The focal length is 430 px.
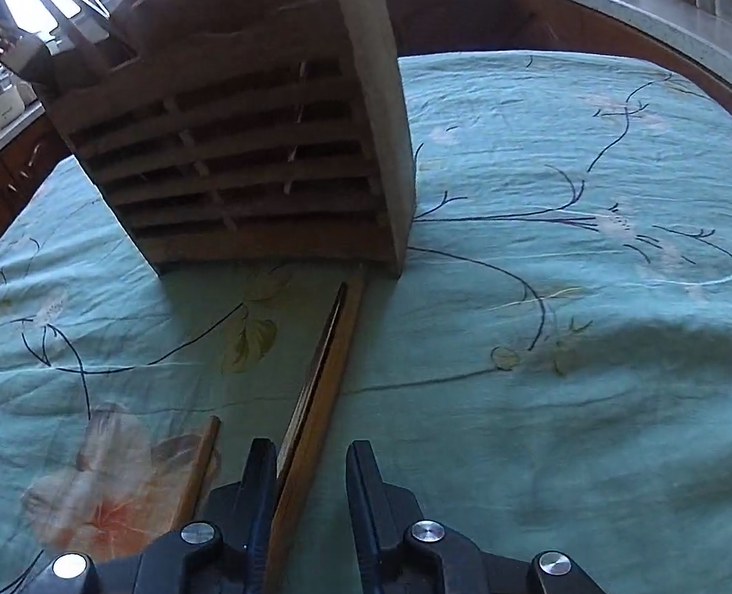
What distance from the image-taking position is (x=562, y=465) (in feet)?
0.358

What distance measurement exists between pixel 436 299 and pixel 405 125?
0.077 meters

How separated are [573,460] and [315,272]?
0.412 ft

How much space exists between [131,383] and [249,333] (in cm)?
5.7

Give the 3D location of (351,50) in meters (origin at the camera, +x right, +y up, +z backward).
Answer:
(-0.002, 0.072, -0.109)

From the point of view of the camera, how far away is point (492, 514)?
10.4 cm

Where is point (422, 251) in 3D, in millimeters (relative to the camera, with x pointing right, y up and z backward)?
(24, 20, -182)

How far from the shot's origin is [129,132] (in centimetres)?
14.2

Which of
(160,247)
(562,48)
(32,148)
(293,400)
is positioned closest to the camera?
(293,400)

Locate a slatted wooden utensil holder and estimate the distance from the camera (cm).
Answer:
(257,144), 14.1 cm

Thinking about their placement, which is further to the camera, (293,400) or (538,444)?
(293,400)

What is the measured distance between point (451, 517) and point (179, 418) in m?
0.103

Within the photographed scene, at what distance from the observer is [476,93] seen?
0.290 meters

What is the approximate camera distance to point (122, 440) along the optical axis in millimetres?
139

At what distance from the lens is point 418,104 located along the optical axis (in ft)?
0.947

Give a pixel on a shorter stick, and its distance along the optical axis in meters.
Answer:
(201, 469), 0.126 meters

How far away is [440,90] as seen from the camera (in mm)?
301

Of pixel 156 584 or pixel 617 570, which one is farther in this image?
pixel 617 570

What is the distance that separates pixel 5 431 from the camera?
152 millimetres
